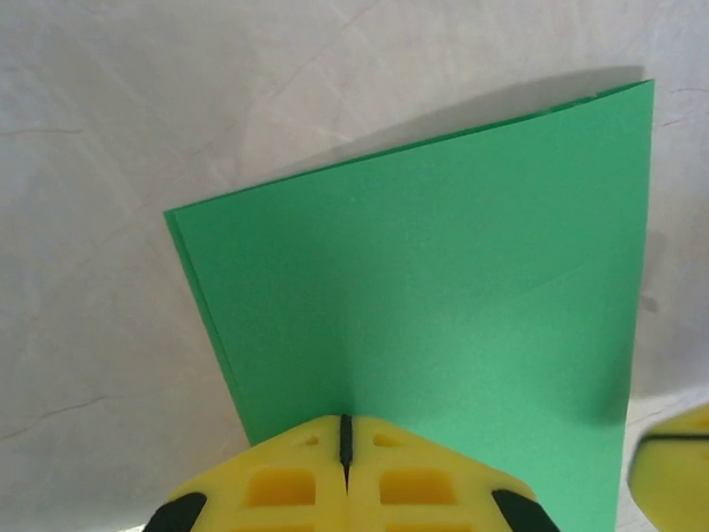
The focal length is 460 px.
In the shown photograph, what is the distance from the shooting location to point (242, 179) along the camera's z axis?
7.0cm

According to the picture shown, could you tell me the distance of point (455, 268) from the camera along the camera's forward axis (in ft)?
0.30

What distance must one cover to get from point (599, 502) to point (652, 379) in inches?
1.77

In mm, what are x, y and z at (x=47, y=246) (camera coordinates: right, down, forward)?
(-43, -3, 63)

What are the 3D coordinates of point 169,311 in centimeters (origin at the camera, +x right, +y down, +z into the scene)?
(-3.0, 0.7, 7.2)

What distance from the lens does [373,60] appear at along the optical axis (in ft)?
0.24

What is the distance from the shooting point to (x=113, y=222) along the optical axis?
0.213ft

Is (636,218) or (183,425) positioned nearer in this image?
(183,425)

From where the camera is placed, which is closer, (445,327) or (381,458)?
(381,458)

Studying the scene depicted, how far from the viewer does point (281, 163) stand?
0.235 feet

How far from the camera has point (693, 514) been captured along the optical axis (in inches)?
3.72

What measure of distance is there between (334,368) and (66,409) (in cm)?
4.6

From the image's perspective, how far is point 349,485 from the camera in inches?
2.54

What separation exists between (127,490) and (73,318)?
3.5cm

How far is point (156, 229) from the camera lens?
68 millimetres

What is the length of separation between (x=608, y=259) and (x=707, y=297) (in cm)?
4.7

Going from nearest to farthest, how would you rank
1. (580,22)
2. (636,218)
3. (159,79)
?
(159,79) < (580,22) < (636,218)

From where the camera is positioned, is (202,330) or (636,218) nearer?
(202,330)

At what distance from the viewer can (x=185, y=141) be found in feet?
0.21

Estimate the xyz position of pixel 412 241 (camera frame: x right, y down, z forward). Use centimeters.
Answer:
(1.1, -0.5, 8.5)

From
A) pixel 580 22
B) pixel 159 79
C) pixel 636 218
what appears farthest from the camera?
pixel 636 218

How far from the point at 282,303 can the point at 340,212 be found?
19 mm
